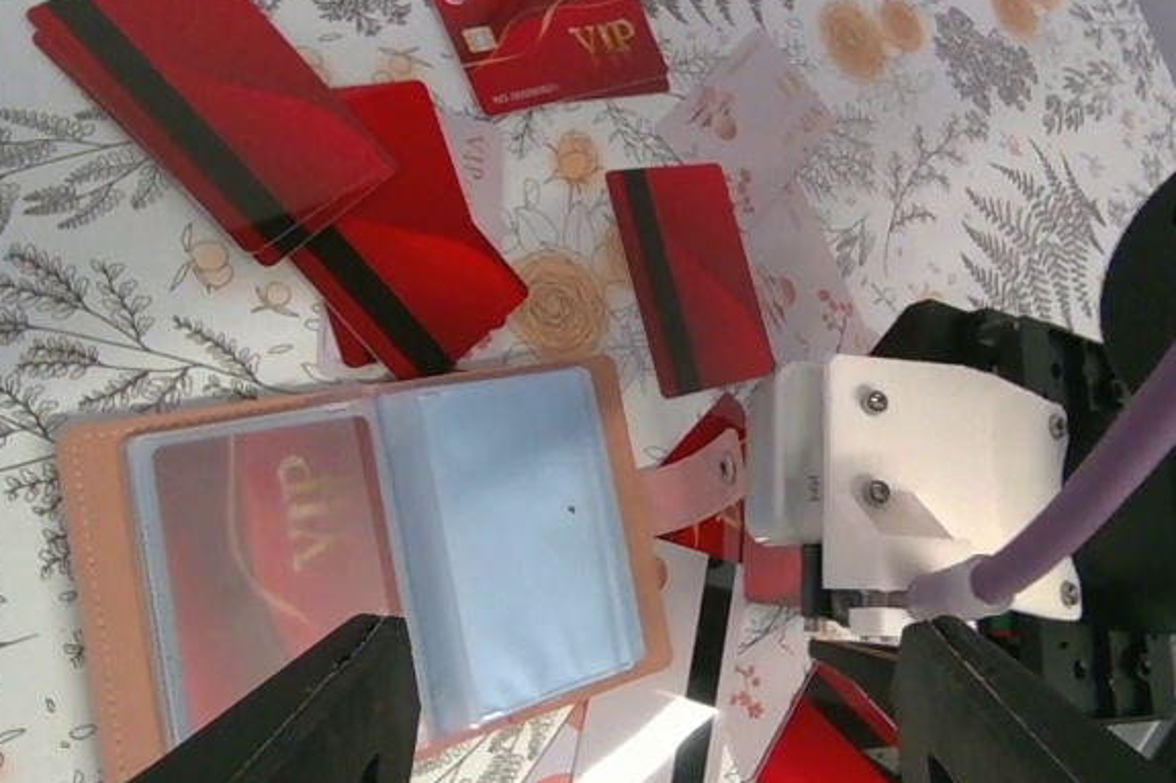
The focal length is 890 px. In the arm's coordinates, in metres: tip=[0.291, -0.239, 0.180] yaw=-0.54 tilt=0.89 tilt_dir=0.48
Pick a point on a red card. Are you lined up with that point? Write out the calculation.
Red card: pixel (540, 15)
Where the gripper would land if lowered straight down: (314, 629)
Error right in the image ≈ 0.057 m
Error up in the image ≈ 0.212 m
Image right, in the arm's axes = (cos(yaw), sin(yaw)) = (cos(-0.54), sin(-0.54)) = (0.858, -0.514)
Image up, in the arm's axes = (-sin(yaw), cos(yaw)) = (0.514, 0.858)
Move = error right · image right + error up · image up = 0.057 · (0.858, -0.514) + 0.212 · (0.514, 0.858) = (0.158, 0.153) m
Target = tip + move = (0.291, -0.239) + (0.158, 0.153) = (0.449, -0.086) m
Distance to move = √(0.158² + 0.153²) = 0.220 m
Lined up (within 0.02 m)? 0.220 ≥ 0.02, so no
